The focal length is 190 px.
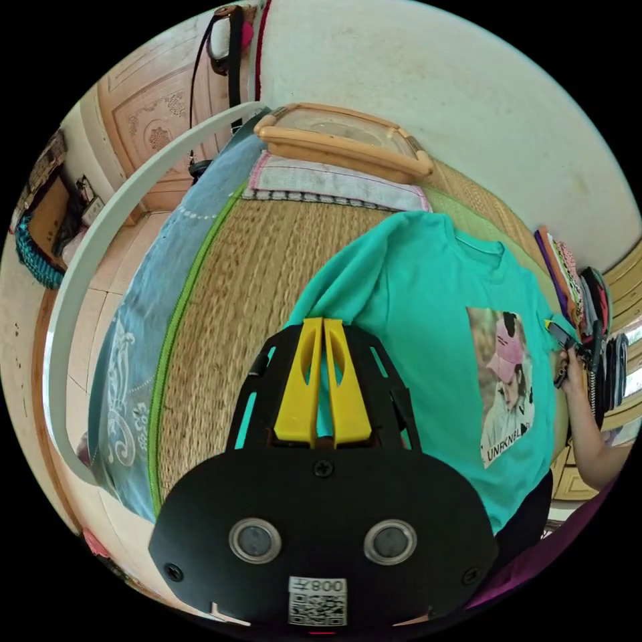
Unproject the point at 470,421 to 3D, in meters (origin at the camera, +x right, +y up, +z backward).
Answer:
(0.249, -0.160, -0.235)

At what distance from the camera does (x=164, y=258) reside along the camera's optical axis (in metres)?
0.234

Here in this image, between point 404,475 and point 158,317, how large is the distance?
0.318 meters

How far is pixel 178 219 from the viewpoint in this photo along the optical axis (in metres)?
0.259

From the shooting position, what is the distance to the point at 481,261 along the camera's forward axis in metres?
0.361

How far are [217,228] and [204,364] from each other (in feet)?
0.741

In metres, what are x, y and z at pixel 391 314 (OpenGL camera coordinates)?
(0.100, 0.018, -0.266)

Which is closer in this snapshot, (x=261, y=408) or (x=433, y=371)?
(x=261, y=408)

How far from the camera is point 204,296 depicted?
0.233 meters

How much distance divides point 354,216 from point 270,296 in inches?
9.19

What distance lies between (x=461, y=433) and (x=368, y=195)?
469 millimetres

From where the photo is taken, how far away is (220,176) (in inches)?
11.95

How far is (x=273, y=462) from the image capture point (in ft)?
0.158

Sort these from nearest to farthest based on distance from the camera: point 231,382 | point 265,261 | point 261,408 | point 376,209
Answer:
point 261,408 → point 231,382 → point 265,261 → point 376,209

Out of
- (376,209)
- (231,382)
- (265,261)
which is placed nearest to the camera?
(231,382)

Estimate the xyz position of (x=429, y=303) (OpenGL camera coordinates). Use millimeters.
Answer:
(178, 39, -286)

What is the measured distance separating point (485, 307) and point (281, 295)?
0.415 m

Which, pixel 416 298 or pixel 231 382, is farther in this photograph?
pixel 416 298

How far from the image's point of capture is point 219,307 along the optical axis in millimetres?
235

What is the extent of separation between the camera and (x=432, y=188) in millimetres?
433

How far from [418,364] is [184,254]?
0.403 m

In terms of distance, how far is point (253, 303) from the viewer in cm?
24.6
